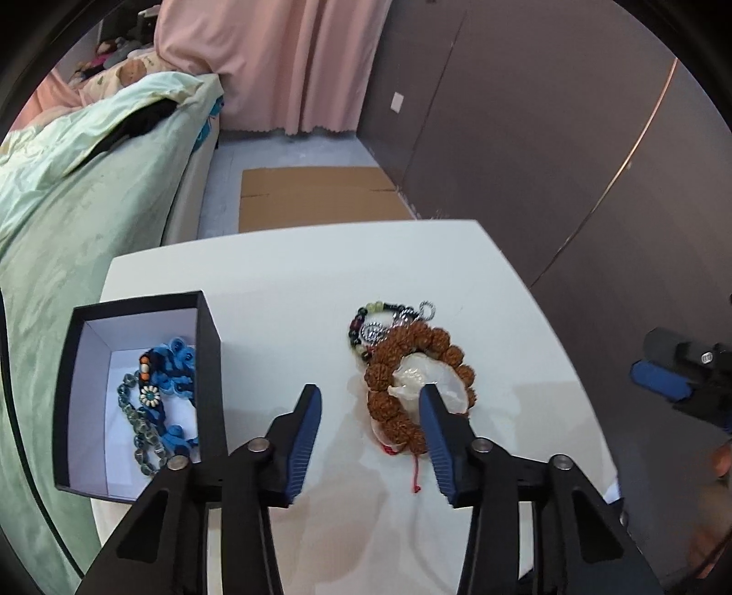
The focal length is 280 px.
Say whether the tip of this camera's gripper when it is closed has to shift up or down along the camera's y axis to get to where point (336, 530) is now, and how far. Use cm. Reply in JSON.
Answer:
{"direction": "down", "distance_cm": 9.3}

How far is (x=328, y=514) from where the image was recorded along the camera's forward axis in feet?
0.46

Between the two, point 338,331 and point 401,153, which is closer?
point 338,331

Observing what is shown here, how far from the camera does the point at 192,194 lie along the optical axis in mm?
598

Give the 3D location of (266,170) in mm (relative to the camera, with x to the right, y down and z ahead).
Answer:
(-465, -674, 1099)

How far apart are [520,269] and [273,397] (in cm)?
69.7

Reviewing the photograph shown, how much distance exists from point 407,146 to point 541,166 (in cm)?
67.6

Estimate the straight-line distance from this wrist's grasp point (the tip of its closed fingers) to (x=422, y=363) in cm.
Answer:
6.0

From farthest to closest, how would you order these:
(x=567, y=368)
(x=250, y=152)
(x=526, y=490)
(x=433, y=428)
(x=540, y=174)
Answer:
1. (x=250, y=152)
2. (x=540, y=174)
3. (x=567, y=368)
4. (x=433, y=428)
5. (x=526, y=490)

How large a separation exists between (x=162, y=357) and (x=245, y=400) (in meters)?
0.06

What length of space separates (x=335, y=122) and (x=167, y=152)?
4.071 feet

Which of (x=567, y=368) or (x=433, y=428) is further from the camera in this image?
(x=567, y=368)

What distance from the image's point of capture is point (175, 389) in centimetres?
15.0

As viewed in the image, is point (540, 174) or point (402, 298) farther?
point (540, 174)

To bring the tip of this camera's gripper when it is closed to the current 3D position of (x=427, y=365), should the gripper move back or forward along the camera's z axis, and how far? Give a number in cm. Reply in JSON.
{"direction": "forward", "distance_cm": 4.8}

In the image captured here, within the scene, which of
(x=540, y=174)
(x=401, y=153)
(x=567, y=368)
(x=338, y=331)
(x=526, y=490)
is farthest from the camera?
(x=401, y=153)

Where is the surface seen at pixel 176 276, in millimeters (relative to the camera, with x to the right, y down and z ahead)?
(-169, -37, 205)

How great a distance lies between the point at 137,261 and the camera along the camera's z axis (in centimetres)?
20.2

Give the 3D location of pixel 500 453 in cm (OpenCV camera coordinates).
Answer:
(3.9, 4.0, 7.0)

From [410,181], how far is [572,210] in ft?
2.43

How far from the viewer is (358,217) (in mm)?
1012

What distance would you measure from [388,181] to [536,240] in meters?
0.84

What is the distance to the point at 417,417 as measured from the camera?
163mm

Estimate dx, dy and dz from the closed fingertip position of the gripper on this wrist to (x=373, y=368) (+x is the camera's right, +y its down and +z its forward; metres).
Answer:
(0.003, -0.003, 0.045)

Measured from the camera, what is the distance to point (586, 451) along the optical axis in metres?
0.19

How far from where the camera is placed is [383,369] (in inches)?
6.87

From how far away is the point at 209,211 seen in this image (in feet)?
2.90
